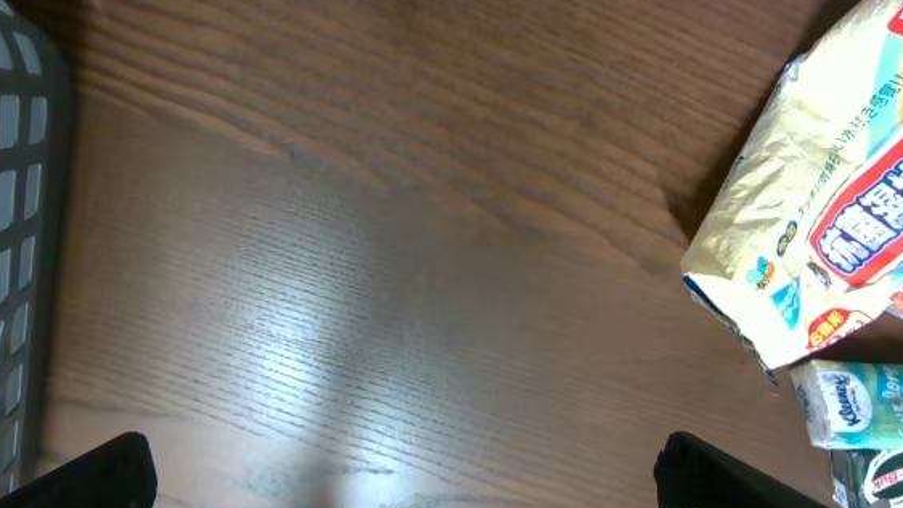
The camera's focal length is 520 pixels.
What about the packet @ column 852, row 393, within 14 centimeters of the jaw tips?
nope
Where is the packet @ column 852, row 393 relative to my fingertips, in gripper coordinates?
right by 27.7 centimeters, down by 12.9 centimeters, forward by 18.3 centimeters
